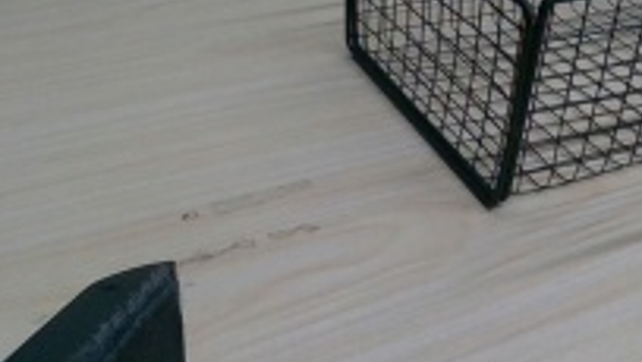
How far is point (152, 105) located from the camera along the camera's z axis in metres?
0.334

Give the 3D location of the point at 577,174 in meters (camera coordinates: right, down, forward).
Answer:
(0.106, -0.003, 0.274)

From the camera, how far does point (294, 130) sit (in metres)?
0.311

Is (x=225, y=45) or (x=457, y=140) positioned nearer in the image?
(x=457, y=140)

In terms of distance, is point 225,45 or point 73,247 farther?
point 225,45

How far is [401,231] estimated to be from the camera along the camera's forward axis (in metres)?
0.252

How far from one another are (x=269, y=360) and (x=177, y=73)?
193 millimetres

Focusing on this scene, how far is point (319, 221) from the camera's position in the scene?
0.851 ft

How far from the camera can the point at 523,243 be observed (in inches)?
9.57

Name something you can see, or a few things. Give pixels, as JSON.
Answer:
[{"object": "basket", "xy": [508, 70]}]

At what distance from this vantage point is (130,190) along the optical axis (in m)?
0.281

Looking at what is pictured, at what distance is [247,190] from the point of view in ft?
0.910

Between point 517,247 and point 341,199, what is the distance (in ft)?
0.232

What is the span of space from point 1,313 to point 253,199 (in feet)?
0.314

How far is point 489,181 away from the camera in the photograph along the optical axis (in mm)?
272

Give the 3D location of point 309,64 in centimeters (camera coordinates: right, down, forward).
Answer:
(-0.4, -5.9, 36.1)

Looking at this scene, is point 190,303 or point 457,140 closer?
point 190,303

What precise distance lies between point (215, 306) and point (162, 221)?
52 mm
